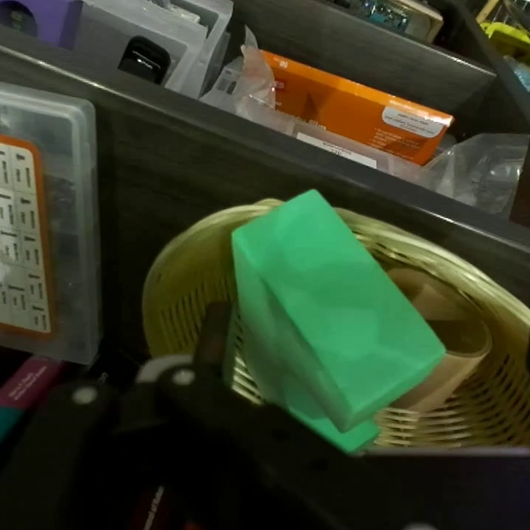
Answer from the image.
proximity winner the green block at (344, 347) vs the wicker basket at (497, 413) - The green block
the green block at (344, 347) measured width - 8 centimeters
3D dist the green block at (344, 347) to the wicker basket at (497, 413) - 19 centimeters
